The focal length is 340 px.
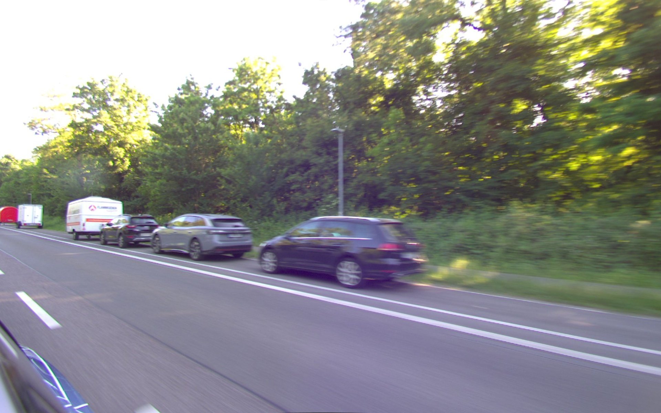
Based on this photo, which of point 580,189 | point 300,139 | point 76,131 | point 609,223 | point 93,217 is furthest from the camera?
point 76,131

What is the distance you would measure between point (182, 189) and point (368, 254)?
72.0 ft

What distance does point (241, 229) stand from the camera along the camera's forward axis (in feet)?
37.8

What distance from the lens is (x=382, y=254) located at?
670 centimetres

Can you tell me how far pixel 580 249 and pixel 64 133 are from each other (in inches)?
2119

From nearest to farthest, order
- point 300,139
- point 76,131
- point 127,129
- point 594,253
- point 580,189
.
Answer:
1. point 594,253
2. point 580,189
3. point 300,139
4. point 76,131
5. point 127,129

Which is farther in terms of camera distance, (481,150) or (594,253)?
(481,150)

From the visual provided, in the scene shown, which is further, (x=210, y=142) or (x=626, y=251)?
(x=210, y=142)

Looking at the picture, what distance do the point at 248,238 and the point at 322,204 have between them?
7755 mm

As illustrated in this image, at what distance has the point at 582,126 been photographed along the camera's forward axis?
14.4 metres

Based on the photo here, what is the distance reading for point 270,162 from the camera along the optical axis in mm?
21960

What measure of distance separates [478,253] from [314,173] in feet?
32.8

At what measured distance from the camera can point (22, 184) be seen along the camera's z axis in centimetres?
7945

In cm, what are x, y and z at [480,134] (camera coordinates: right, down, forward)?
(829, -371, 1840)

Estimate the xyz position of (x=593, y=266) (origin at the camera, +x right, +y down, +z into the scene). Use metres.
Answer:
(7.44, 1.64, 9.54)

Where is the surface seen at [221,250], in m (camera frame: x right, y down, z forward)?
(-3.28, 1.39, 10.85)

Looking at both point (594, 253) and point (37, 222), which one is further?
point (37, 222)

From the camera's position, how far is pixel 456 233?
43.9 feet

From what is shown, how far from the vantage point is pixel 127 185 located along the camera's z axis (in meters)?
40.7

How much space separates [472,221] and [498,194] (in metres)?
2.52

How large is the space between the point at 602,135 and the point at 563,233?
4.26m

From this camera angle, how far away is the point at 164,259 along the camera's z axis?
38.6 feet

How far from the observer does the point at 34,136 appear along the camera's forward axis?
46107 mm
